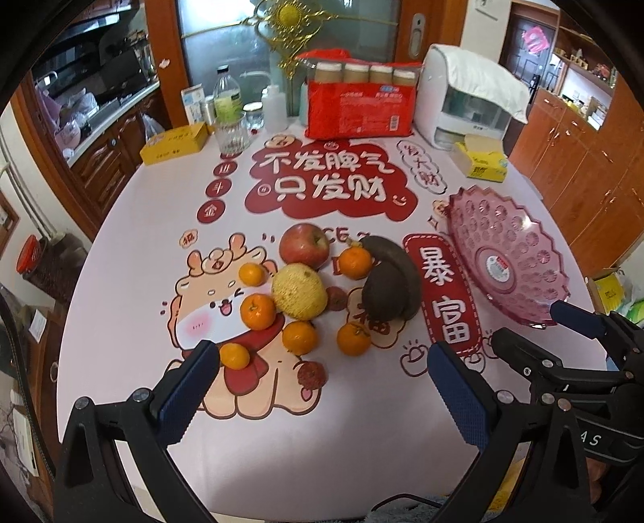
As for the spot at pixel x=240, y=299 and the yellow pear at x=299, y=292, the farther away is the spot at pixel x=240, y=299.
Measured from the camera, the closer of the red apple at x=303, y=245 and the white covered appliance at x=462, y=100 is the red apple.
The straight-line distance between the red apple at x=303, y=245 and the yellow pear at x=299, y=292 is 0.071 m.
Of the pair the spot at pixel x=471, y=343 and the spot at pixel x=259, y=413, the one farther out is the spot at pixel x=471, y=343.
